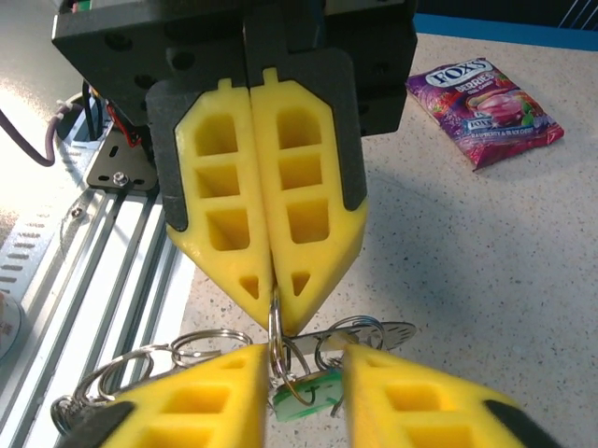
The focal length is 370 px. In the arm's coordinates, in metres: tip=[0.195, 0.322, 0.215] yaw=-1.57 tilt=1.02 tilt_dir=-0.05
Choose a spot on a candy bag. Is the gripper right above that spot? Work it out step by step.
Candy bag: pixel (492, 120)
Where the gripper would land: (282, 423)
Error right in the picture ≈ 0.225 m
Error up in the picture ≈ 0.295 m
Picture right, in the arm's axes = (cos(yaw), sin(yaw)) = (cos(-1.57), sin(-1.57)) = (0.001, -1.000)
Picture up, in the arm's axes = (-sin(yaw), cos(yaw)) = (1.000, 0.001)
Move = error right × picture right + error up × picture up = 0.225 × (0.001, -1.000) + 0.295 × (1.000, 0.001) = (0.295, -0.225) m
New position = tip + move = (0.195, 0.322) + (0.295, -0.225) = (0.490, 0.097) m
Length of the move = √(0.295² + (-0.225)²) = 0.371 m
Lined up (within 0.02 m)? 0.371 ≥ 0.02, so no
